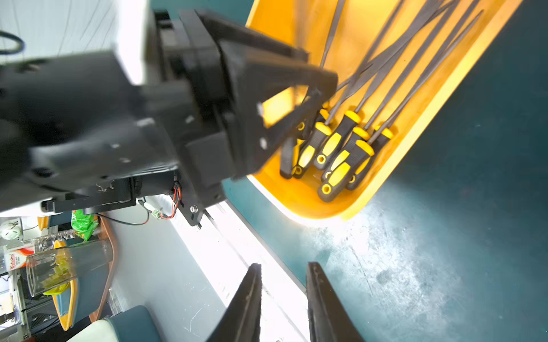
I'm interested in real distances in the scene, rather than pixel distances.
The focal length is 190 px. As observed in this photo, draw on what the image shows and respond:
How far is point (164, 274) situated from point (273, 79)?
0.430 meters

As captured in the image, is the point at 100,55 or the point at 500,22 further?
the point at 500,22

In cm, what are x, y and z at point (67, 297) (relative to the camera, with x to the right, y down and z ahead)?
(-53.8, 31.3, 49.9)

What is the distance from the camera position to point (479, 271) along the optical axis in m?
0.147

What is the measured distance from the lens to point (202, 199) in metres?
0.096

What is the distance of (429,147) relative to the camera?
0.528 ft

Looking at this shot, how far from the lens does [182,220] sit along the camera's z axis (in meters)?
0.341

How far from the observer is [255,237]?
0.842ft

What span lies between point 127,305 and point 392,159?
648 millimetres

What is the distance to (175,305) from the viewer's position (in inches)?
14.23

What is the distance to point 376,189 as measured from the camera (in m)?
0.126

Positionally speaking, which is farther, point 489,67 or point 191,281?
point 191,281

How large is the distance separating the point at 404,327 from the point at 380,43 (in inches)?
9.50

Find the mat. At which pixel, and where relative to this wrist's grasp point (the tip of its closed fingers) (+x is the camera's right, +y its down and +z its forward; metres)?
(371, 237), offset (0.093, 0.011, 0.090)

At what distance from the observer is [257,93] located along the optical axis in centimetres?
8.5

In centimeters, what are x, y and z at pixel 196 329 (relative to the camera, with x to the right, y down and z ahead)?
(-13.4, 25.7, 33.1)

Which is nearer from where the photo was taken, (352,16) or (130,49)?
(130,49)

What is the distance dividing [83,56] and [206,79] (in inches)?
1.65
